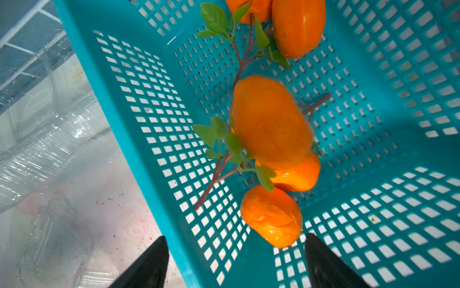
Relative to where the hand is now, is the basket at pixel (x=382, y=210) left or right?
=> right
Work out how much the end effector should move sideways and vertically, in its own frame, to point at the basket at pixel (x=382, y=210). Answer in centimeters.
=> right: 13.7 and down: 2.5
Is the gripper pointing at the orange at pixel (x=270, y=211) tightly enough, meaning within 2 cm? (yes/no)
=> no
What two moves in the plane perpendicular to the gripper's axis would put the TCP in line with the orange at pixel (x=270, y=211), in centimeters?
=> right: 3.4 and down: 2.2
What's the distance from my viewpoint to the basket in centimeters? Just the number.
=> 14.7
